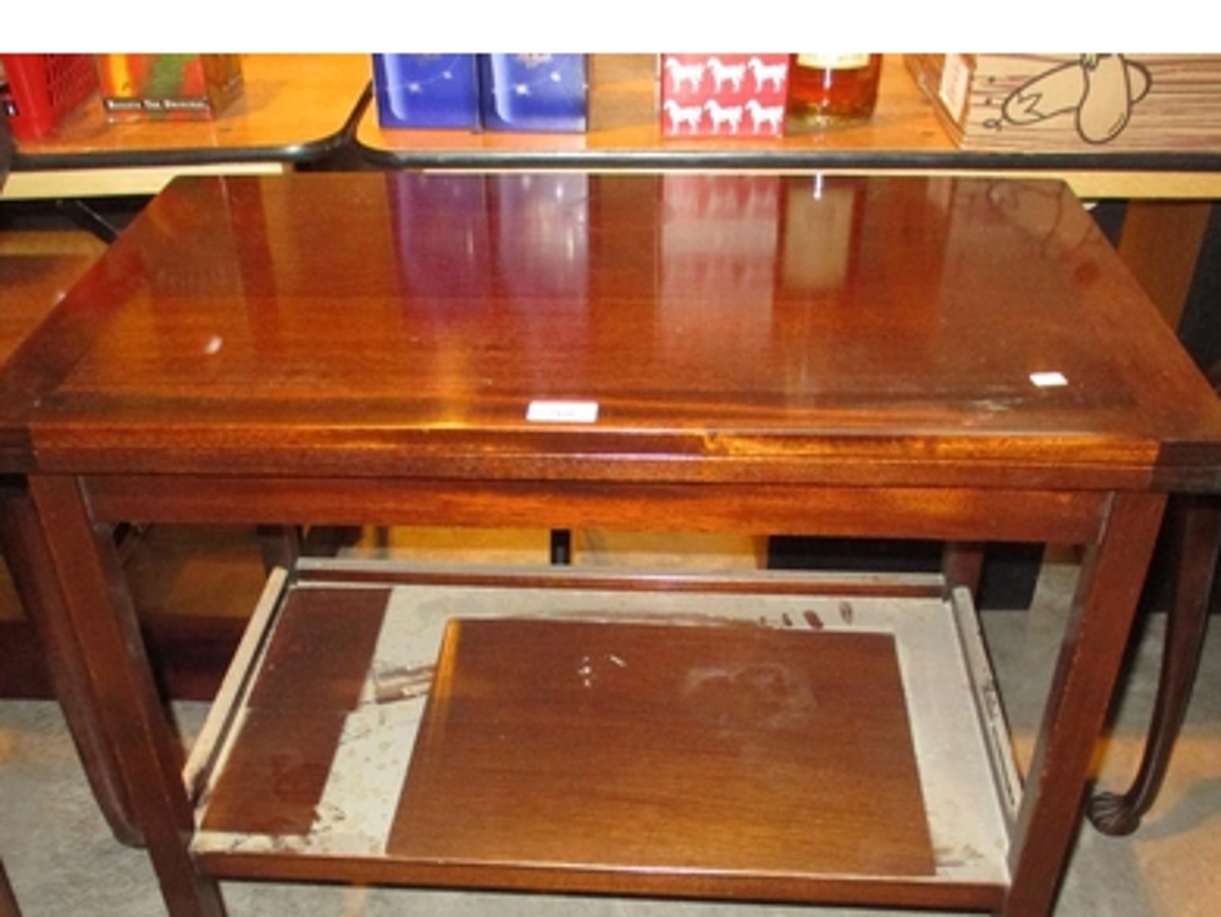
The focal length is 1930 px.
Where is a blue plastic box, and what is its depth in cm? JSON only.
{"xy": [427, 92], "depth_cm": 157.1}
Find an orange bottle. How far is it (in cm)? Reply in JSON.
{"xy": [831, 89], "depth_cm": 158.4}
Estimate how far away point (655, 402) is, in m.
1.156
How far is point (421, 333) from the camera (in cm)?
122.9
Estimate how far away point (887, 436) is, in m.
1.129
